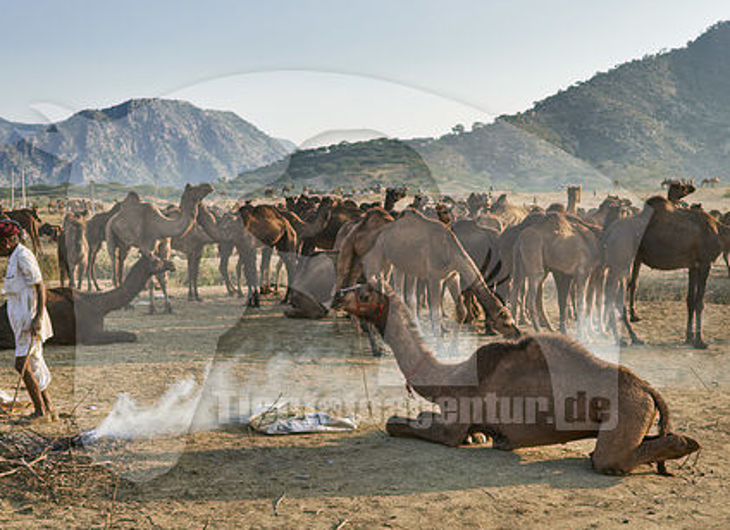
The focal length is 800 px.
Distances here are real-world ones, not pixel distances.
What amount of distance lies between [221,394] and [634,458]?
5.04 m

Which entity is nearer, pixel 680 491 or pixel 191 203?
pixel 680 491

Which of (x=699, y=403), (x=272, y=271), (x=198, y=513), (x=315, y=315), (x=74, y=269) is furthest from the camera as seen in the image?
(x=272, y=271)

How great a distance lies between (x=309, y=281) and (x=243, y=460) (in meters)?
10.1

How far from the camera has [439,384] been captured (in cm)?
734

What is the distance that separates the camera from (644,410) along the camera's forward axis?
6.52 metres

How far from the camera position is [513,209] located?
876 inches

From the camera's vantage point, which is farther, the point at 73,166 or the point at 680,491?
the point at 73,166

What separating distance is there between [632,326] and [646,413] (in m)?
9.99

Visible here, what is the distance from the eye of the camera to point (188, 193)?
1781 centimetres

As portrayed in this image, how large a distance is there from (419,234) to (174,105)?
4442mm

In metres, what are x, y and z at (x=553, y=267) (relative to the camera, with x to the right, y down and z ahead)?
(3.34, 0.05, 14.24)

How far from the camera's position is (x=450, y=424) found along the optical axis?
7.34 m

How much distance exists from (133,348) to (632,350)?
829 cm

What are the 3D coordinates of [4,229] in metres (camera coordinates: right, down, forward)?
(-3.77, -0.37, 8.23)

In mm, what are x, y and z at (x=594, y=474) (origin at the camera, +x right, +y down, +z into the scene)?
(1953, 1779, 6743)

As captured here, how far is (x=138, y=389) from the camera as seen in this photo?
9.99m

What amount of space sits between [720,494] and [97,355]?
363 inches

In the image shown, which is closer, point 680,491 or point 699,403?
point 680,491

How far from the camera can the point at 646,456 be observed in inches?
259

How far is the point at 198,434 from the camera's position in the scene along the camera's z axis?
25.8ft

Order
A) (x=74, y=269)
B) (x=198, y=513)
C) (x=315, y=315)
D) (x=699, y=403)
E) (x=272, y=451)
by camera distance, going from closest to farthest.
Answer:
(x=198, y=513) → (x=272, y=451) → (x=699, y=403) → (x=315, y=315) → (x=74, y=269)

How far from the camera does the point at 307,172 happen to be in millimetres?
14381
